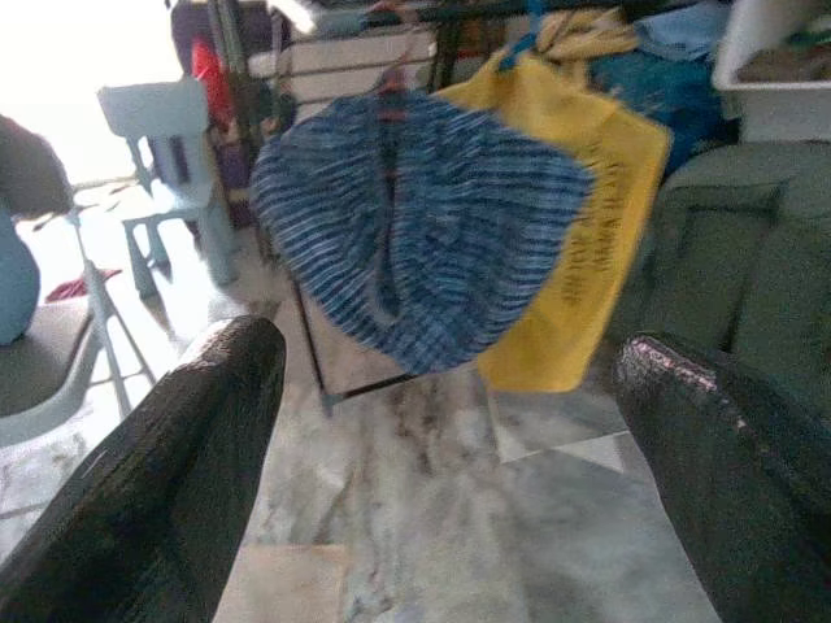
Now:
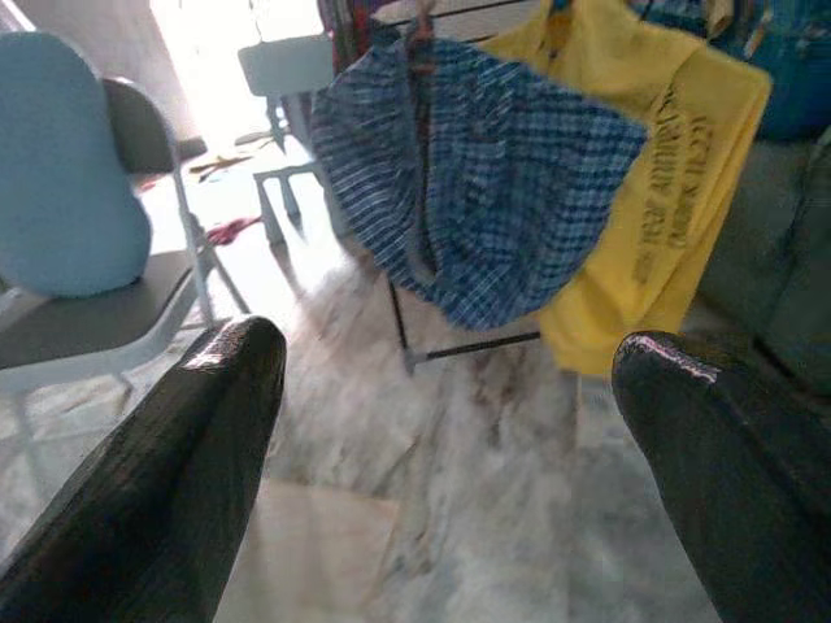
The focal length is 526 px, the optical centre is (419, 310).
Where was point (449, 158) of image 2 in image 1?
[415, 200]
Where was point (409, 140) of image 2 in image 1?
[371, 184]
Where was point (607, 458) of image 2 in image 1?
[530, 469]
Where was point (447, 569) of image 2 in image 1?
[408, 600]
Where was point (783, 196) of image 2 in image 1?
[644, 229]
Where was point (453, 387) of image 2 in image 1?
[375, 423]
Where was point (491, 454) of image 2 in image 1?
[425, 482]
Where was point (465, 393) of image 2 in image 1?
[387, 428]
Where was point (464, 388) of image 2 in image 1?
[385, 423]
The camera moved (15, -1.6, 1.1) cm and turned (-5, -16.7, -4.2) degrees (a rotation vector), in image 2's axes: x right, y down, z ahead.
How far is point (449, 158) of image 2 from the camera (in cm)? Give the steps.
In image 1: (415, 200)
Lens distortion: small
With the camera's turn undone = (415, 200) rotated by (5, 16.7, 4.2) degrees = (585, 151)
Parallax in x = 585 - 449 = 136 px
Pixels from centre = 585 - 419 = 166 px
Depth = (focal length × move right - pixels from centre × move ahead) / parallax = (526 × 15 - 166 × 1.1) / 136 = (7890 - 182.6) / 136 = 7707.4 / 136 = 56.7 cm
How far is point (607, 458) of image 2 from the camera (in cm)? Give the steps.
In image 1: (530, 469)
Lens distortion: small
With the camera's turn undone = (530, 469) rotated by (5, 16.7, 4.2) degrees = (689, 448)
Parallax in x = 689 - 607 = 82 px
Pixels from centre = 689 - 419 = 270 px
Depth = (focal length × move right - pixels from centre × move ahead) / parallax = (526 × 15 - 270 × 1.1) / 82 = (7890 - 297) / 82 = 7593 / 82 = 92.6 cm
